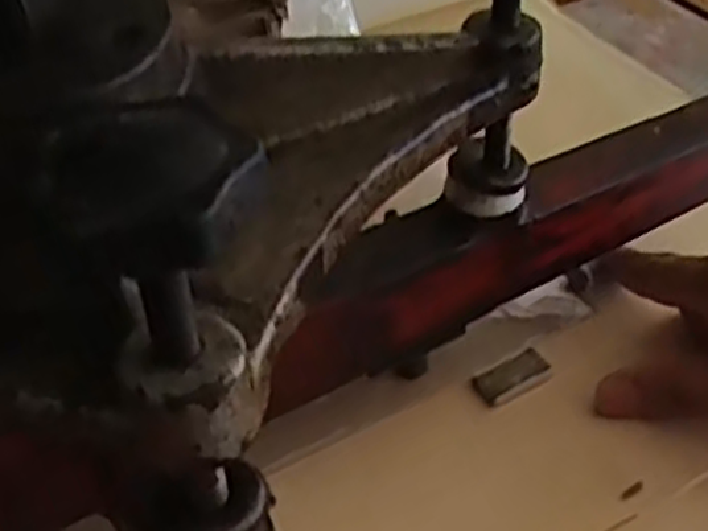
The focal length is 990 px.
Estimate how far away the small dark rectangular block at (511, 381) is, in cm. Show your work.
Edges: (479, 395), (546, 359)
Real span ≈ 2.6 cm
Apparent span = √((546 − 479)² + (395 − 359)²) = 76 px
Distance from the camera = focal length × real span / apparent span = 990 × 2.6 / 76 = 33.9 cm
